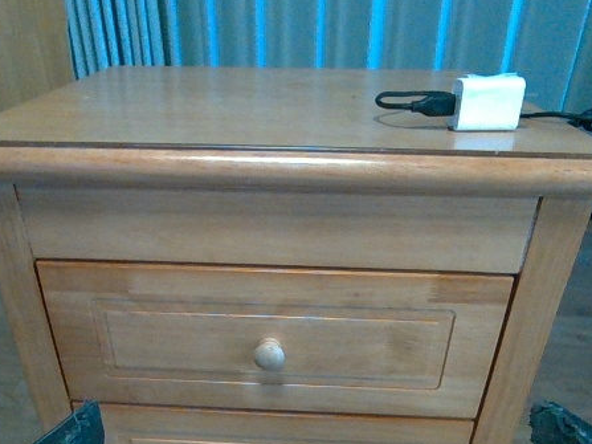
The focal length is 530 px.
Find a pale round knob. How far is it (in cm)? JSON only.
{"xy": [270, 357], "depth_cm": 42.3}
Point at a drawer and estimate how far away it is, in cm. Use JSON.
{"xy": [400, 343], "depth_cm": 43.2}
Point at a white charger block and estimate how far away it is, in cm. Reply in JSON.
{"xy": [488, 105], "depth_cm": 38.8}
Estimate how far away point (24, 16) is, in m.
1.377
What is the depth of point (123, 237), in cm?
40.0
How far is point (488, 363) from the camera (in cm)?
43.9
